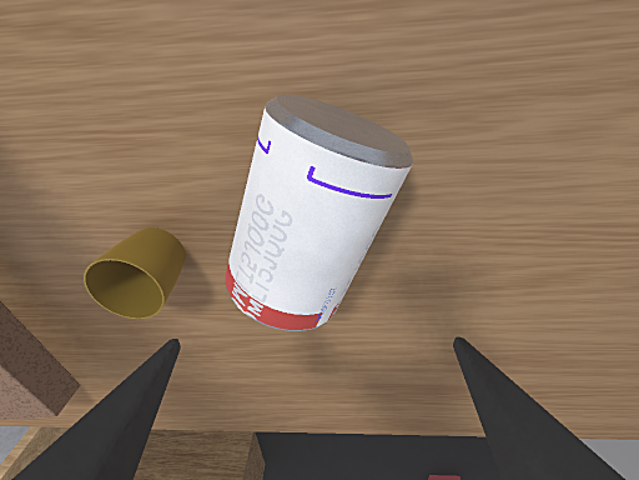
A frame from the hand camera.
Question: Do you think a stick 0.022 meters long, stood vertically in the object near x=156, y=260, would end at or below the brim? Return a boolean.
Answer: true

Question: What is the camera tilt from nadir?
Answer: 32°

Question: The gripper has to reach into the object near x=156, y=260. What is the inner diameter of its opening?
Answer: 0.048 meters

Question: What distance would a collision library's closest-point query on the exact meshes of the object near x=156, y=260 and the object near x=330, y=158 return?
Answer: 0.043 meters

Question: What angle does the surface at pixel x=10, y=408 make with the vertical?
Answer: 90°

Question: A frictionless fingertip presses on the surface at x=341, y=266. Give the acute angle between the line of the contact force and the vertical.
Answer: 35°

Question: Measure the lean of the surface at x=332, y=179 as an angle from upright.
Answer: 89°

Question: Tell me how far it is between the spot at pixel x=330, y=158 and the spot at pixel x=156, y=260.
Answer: 0.143 meters

